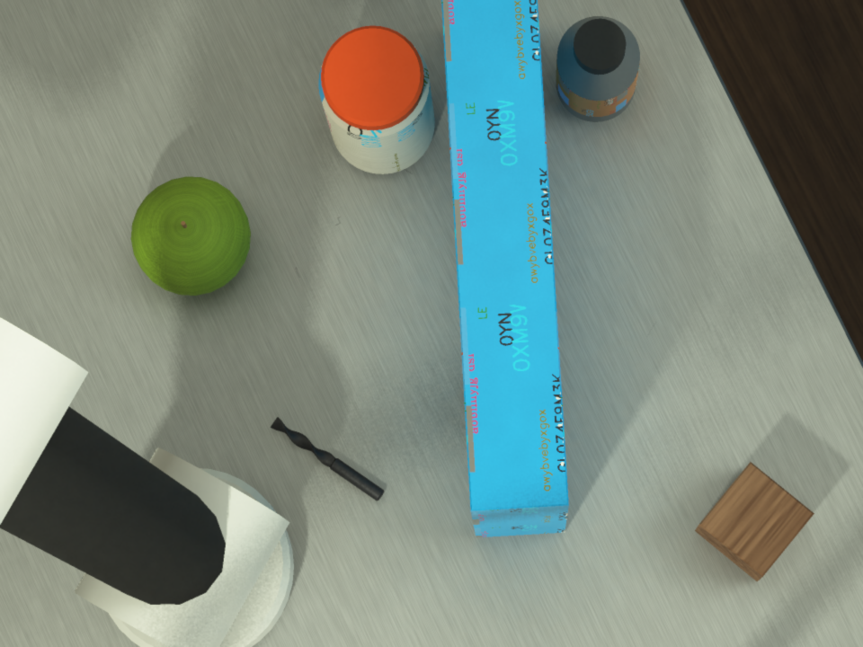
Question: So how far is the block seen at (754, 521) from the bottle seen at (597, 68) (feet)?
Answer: About 0.9 ft apart.

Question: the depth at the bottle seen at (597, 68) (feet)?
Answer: The bottle seen at (597, 68) sits about 5.8 ft away.

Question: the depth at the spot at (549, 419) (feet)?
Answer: Depth: 5.4 ft.

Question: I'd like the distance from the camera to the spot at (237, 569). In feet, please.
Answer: Around 5.6 ft.

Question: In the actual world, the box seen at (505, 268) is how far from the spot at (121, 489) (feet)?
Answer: Looks like 0.9 ft.

